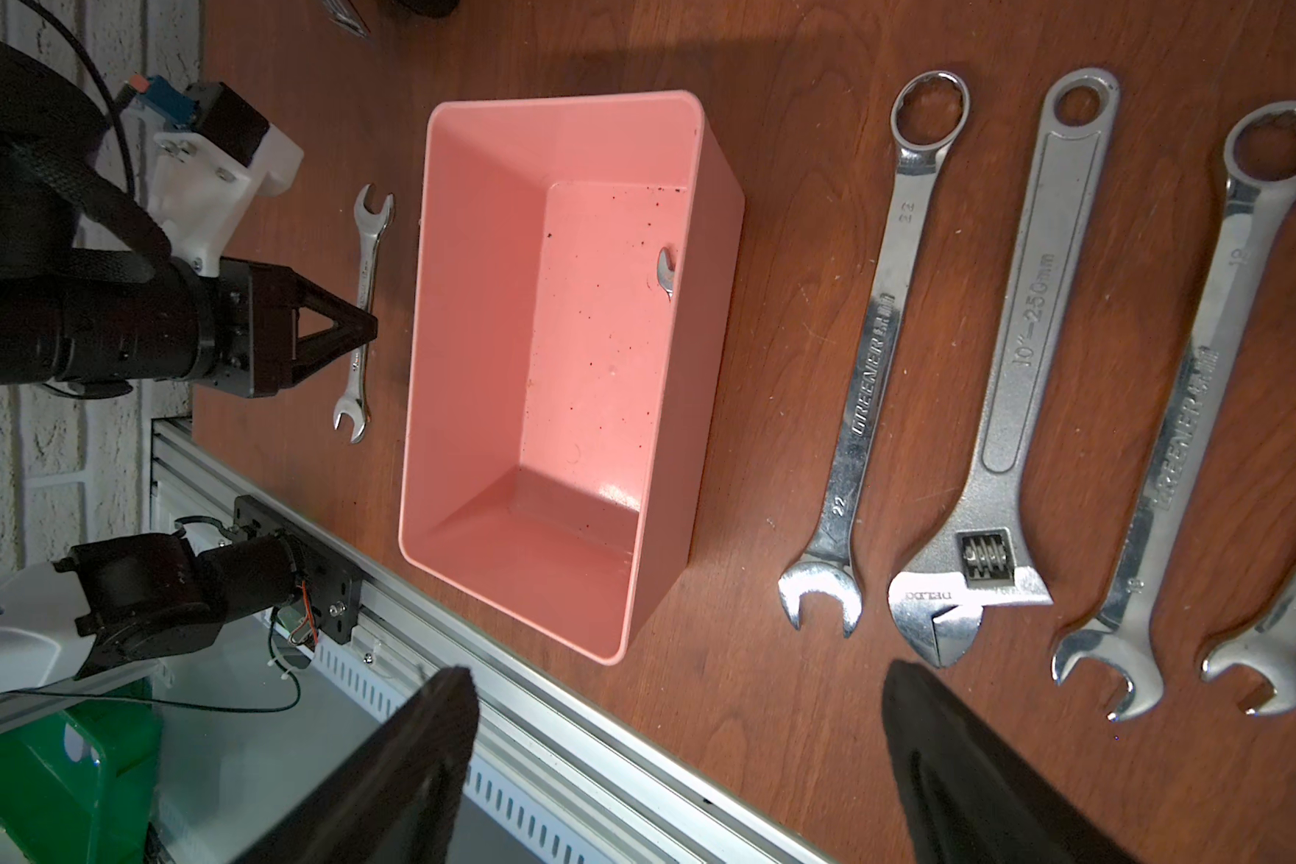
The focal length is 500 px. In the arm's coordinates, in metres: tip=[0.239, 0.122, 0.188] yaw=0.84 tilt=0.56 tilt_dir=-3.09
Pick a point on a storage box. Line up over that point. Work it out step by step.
Storage box: pixel (475, 302)
Where the gripper would land: (834, 500)
Error right in the image ~ -0.197 m
Error up in the image ~ 0.096 m
Image right, in the arm's axes = (cos(yaw), sin(yaw)) = (cos(0.84), sin(0.84)) = (0.667, 0.745)
Image up, in the arm's axes = (-sin(yaw), cos(yaw)) = (-0.745, 0.667)
Move = error right * image right + error up * image up = -0.197 * (0.667, 0.745) + 0.096 * (-0.745, 0.667) = (-0.203, -0.083) m
New position = tip + move = (0.239, 0.122) + (-0.203, -0.083) = (0.036, 0.039) m
Length of the move = sqrt((-0.203)**2 + (-0.083)**2) = 0.219 m
Lined up before moving (within 0.02 m)? 0.219 >= 0.02, so no
